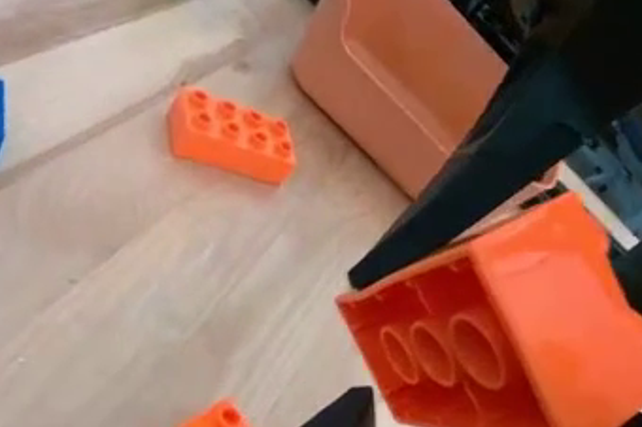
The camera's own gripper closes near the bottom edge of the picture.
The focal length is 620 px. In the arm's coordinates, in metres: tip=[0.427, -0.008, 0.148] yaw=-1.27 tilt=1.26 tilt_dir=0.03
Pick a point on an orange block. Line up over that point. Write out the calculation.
Orange block: pixel (503, 337)
Where the gripper would land: (471, 411)
Offset right in the picture: about -0.014 m (as if seen from straight overhead; perspective puts the point's pixel right of the landing spot)
Offset up in the picture: about -0.006 m (as if seen from straight overhead; perspective puts the point's pixel above the landing spot)
Picture right, in the arm's axes = (cos(yaw), sin(yaw)) = (cos(-1.27), sin(-1.27)) = (0.296, -0.955)
Picture up, in the arm's axes = (-sin(yaw), cos(yaw)) = (0.955, 0.296)
Move = offset right * picture right + offset up * picture up = -0.014 * (0.296, -0.955) + (-0.006) * (0.955, 0.296) = (-0.010, 0.012) m
Target = tip + move = (0.427, -0.008) + (-0.010, 0.012) = (0.417, 0.004) m
Distance to move = sqrt((-0.010)^2 + 0.012^2) = 0.016 m
Lined up to begin with (within 0.02 m)? 0.016 < 0.02, so yes
